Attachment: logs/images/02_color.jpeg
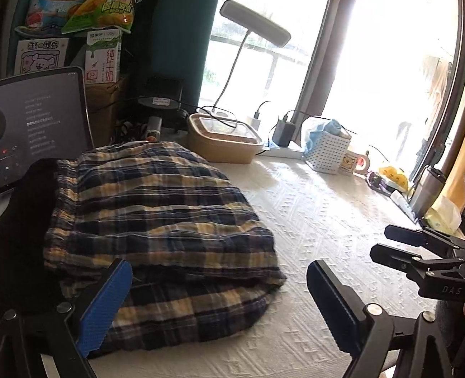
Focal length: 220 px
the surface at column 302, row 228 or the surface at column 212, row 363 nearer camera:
The surface at column 212, row 363
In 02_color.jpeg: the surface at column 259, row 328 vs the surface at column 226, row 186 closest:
The surface at column 259, row 328
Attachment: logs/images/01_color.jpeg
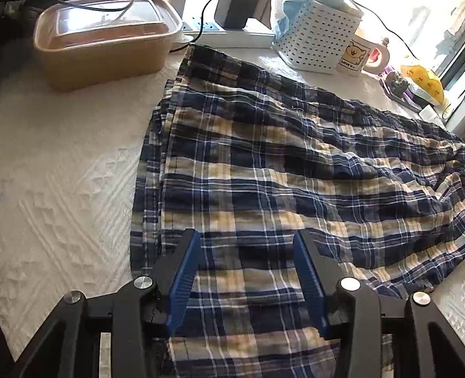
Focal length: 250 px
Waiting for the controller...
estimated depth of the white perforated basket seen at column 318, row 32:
28.3 cm
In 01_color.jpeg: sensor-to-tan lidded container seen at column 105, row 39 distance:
18.1 cm
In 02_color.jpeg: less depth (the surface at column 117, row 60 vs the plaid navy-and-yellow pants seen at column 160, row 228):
The plaid navy-and-yellow pants seen at column 160, row 228
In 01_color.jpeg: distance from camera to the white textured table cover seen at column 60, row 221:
14.5 cm
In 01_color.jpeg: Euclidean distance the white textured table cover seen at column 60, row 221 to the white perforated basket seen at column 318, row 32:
37.1 cm
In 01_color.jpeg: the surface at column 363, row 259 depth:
17.6 cm
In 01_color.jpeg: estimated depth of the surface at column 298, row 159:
20.8 cm
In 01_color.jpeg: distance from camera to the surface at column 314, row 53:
31.6 cm
